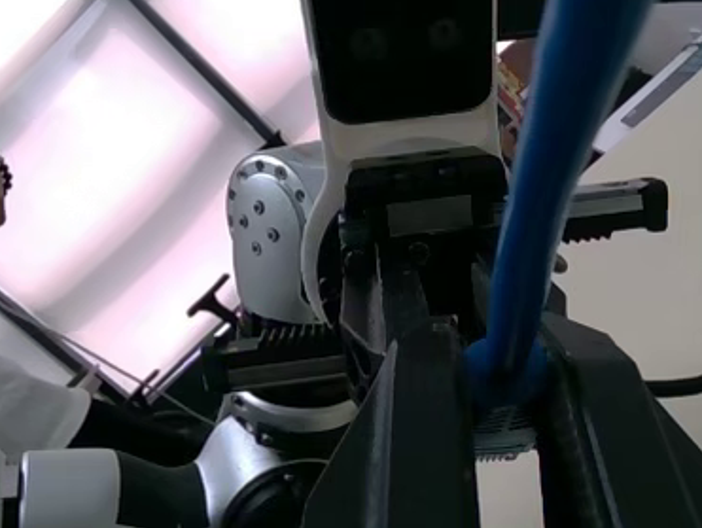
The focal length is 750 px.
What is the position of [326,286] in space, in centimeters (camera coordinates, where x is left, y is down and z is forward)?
(0.6, 0.6, 18.9)

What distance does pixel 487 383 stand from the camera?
0.083 meters

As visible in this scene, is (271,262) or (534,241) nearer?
(534,241)

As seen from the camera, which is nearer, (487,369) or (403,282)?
(487,369)

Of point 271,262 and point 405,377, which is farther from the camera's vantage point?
point 271,262

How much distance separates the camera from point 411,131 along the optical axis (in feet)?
0.594

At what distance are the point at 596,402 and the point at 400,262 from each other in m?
0.086

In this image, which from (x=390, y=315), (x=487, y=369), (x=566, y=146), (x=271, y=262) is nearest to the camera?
(x=566, y=146)

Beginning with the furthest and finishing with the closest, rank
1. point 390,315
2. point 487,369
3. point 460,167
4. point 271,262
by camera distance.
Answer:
point 271,262 → point 460,167 → point 390,315 → point 487,369

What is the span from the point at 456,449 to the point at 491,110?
0.421 feet

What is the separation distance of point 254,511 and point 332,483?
0.885ft

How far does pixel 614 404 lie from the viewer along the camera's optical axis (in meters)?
0.070

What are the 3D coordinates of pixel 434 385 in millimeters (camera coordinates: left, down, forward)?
(-8, 12, 74)

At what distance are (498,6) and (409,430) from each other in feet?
0.424

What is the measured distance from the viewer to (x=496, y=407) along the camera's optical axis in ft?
0.275

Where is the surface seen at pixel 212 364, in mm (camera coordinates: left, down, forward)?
(33, 24, 183)

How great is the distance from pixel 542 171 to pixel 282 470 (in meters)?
0.278

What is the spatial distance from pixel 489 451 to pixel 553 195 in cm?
4.4

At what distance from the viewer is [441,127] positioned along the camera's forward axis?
181 millimetres

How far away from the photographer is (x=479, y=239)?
0.552 feet

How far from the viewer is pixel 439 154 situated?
178mm

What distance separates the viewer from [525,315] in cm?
7.5

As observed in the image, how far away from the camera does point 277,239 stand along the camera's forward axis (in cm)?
28.1
